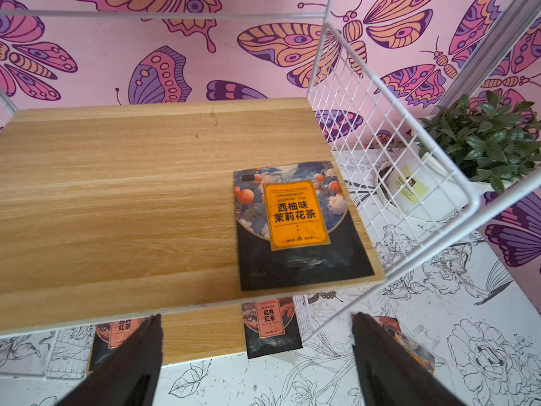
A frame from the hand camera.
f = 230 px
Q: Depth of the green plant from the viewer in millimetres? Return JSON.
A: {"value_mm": 323}
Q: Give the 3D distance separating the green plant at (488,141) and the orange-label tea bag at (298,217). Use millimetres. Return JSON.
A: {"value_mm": 352}
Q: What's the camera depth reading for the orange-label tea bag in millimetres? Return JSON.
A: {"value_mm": 157}
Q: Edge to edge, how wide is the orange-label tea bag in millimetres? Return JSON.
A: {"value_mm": 38}
